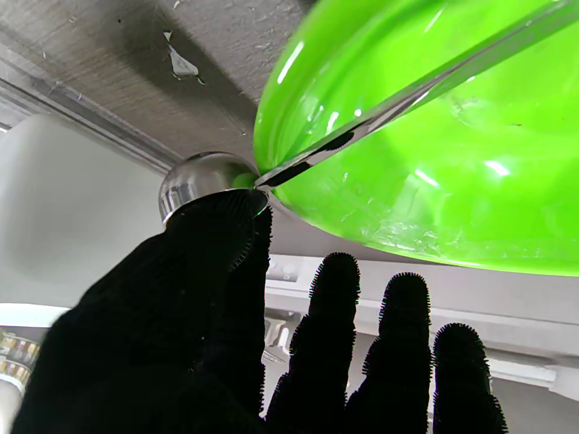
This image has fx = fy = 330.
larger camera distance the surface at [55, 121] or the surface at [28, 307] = surface at [55, 121]
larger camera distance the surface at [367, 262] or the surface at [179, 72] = surface at [367, 262]
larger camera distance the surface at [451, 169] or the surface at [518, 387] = surface at [518, 387]
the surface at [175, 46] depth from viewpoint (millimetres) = 130
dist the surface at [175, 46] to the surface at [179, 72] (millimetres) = 16
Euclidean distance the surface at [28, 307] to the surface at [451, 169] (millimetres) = 187
